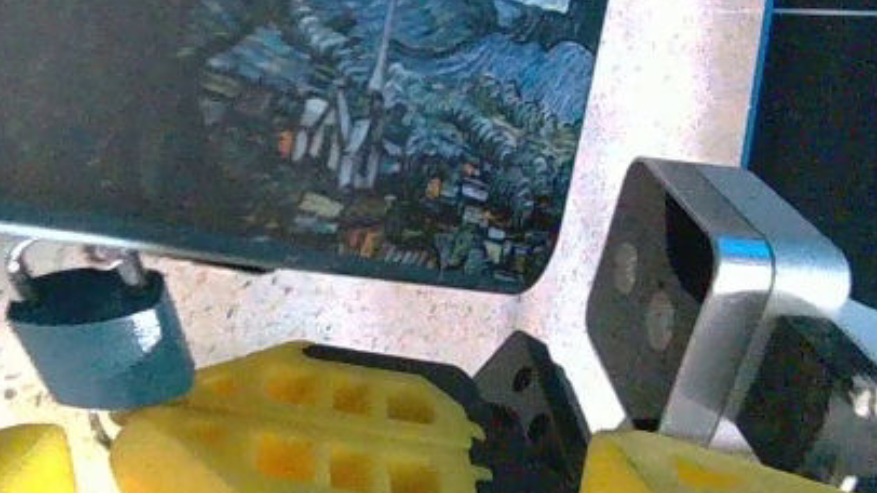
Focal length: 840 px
Operator: Quick one: depth of the padlock? In cm, please.
Robot: I'd estimate 12.8 cm.
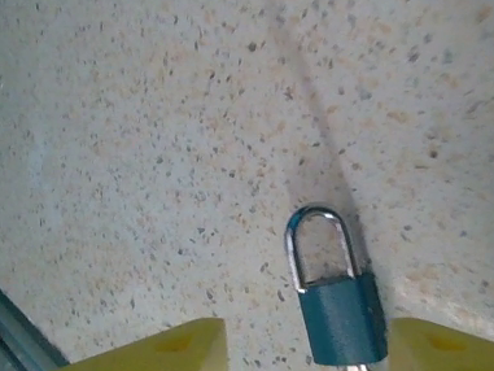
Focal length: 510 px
Operator: Quick one: depth of the padlock? In cm, please.
Robot: I'd estimate 14.6 cm.
